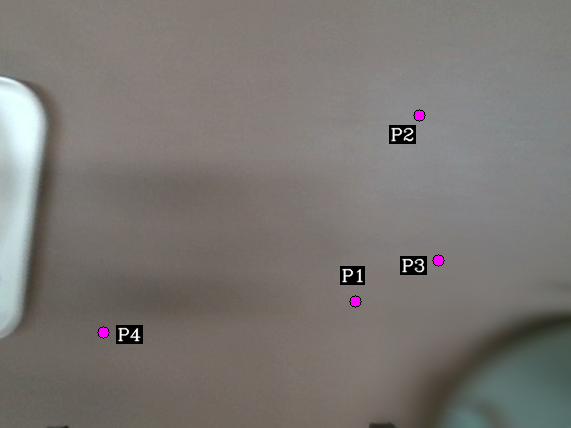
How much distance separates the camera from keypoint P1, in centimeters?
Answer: 40.3 cm.
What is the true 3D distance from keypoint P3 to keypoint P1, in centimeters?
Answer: 7.1 cm.
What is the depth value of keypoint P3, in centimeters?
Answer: 39.7 cm.
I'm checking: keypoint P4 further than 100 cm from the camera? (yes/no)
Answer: No.
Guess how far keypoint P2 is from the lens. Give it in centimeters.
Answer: 38.9 cm.
